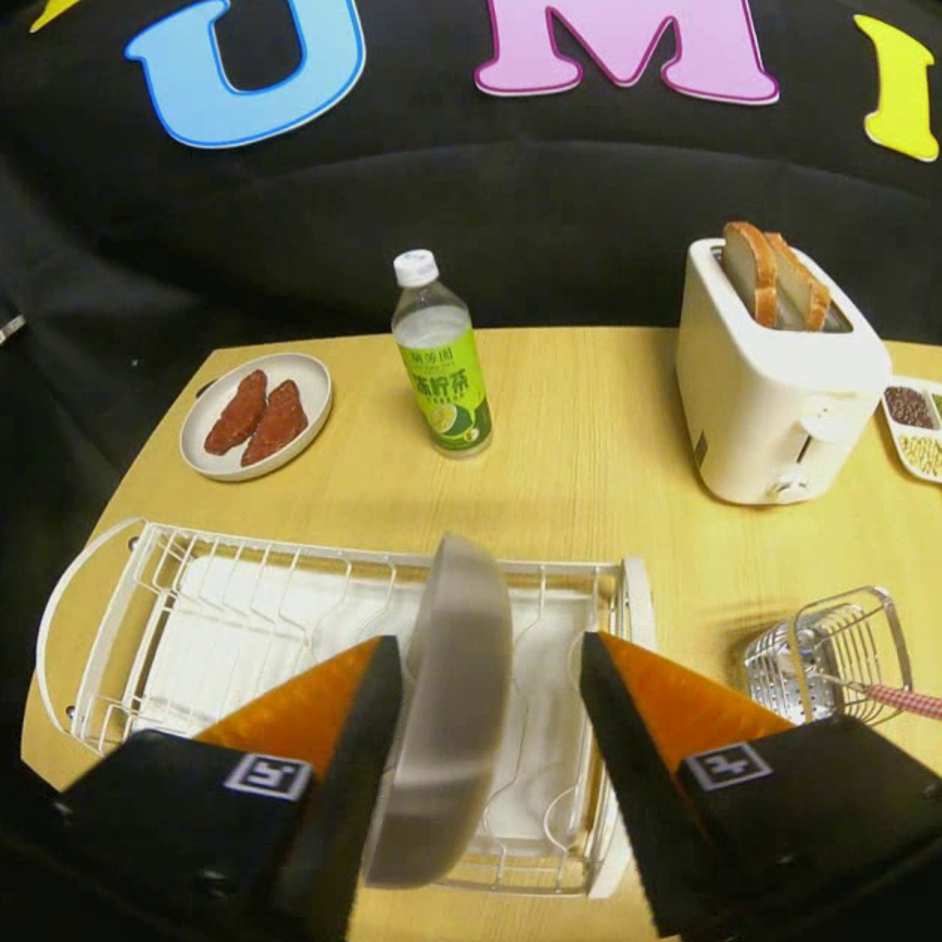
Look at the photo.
Prompt: If x were measured leftward from the right edge, which of the white toaster and the image centre would have the higher x, the centre or the object?
Response: the centre

Prompt: Would turning the camera right reduce the error in centring the white toaster?
Response: yes

